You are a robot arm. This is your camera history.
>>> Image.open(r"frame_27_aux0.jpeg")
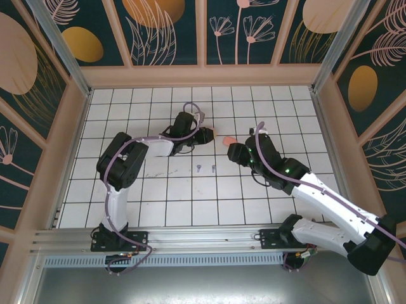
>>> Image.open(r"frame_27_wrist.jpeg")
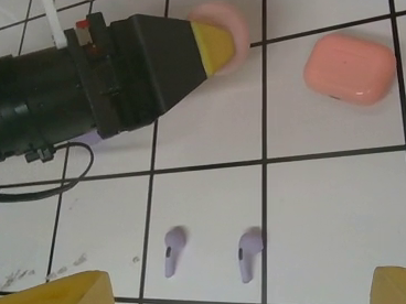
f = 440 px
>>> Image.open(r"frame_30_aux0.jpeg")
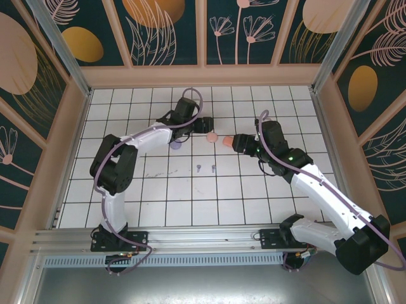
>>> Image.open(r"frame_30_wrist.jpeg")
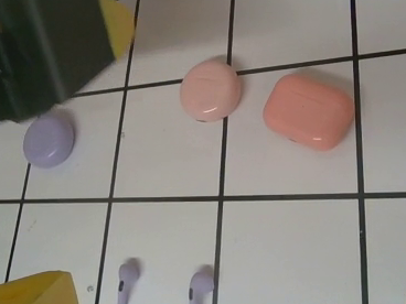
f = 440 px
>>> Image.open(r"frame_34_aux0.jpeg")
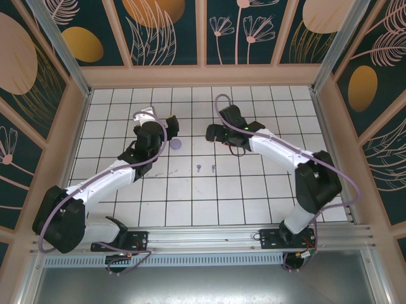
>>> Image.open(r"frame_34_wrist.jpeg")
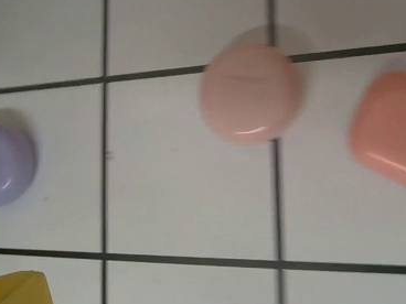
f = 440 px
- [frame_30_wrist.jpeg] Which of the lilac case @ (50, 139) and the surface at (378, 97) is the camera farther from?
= lilac case @ (50, 139)
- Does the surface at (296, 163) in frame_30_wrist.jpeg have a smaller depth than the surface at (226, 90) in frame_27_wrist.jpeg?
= yes
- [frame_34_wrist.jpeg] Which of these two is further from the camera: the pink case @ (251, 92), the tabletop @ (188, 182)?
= tabletop
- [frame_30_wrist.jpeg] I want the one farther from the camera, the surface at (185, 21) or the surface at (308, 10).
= surface at (185, 21)
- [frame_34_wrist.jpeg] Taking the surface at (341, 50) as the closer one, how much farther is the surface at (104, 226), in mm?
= 47
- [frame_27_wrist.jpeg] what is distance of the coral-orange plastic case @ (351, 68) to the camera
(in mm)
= 284
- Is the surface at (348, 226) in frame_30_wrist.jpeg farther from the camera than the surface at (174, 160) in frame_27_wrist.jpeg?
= no
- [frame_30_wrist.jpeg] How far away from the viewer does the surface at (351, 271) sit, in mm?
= 269
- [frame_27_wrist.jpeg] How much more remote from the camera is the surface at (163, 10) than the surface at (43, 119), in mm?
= 177
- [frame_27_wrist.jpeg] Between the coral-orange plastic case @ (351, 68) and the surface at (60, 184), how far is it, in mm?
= 279
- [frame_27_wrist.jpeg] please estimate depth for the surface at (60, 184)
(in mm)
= 415
